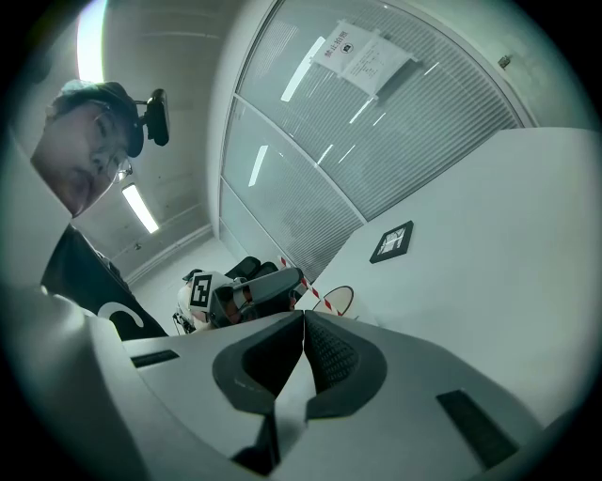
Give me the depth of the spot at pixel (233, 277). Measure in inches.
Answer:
Approximately 43.1 in
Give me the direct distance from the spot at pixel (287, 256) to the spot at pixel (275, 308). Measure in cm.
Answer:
Approximately 158.0 cm
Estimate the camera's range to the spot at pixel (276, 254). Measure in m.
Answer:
Approximately 1.906 m
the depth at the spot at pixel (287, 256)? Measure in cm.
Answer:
Approximately 177.1 cm
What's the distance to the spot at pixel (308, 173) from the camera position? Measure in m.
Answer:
Approximately 0.987 m
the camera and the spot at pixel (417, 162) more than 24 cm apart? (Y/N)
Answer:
Y
